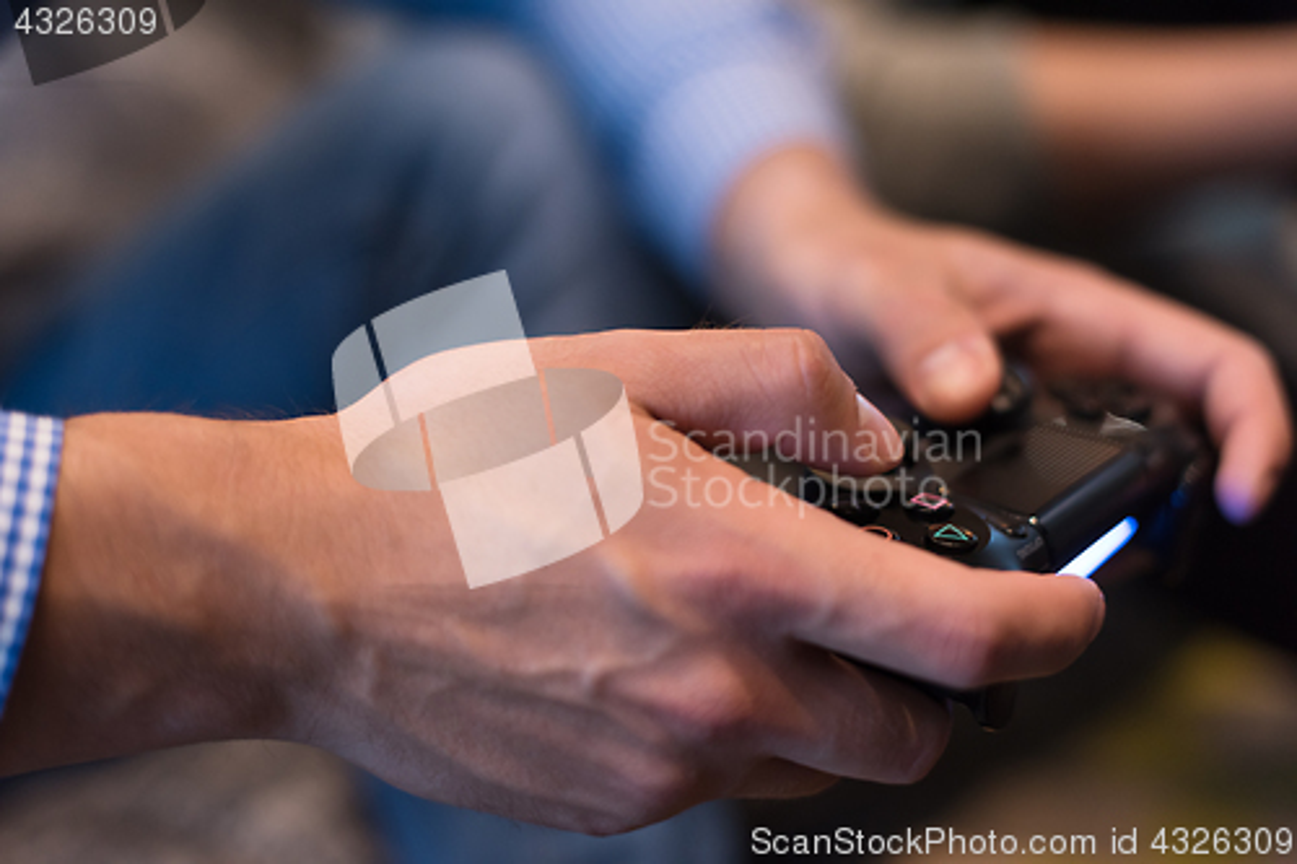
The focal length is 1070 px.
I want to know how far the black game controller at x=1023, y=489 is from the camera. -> 0.225 m.
